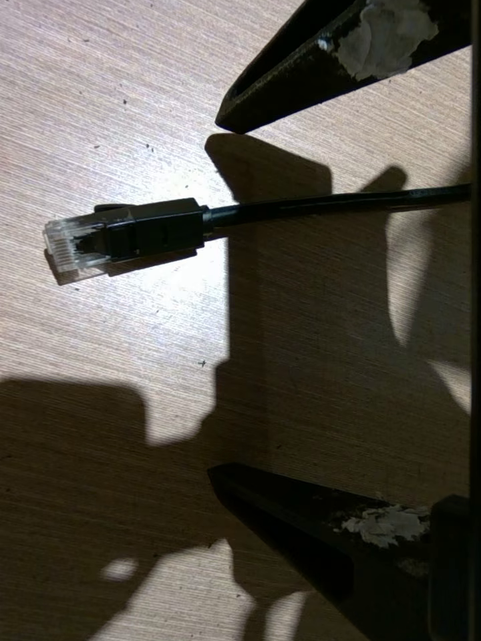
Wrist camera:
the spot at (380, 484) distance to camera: 135 millimetres.
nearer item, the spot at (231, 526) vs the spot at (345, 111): The spot at (231, 526).
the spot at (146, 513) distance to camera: 115 millimetres.
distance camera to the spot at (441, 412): 143 millimetres.
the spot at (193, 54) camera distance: 132 millimetres.
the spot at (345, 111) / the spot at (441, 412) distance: 105 millimetres.
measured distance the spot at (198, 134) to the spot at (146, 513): 107 millimetres.
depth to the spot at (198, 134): 129 millimetres.
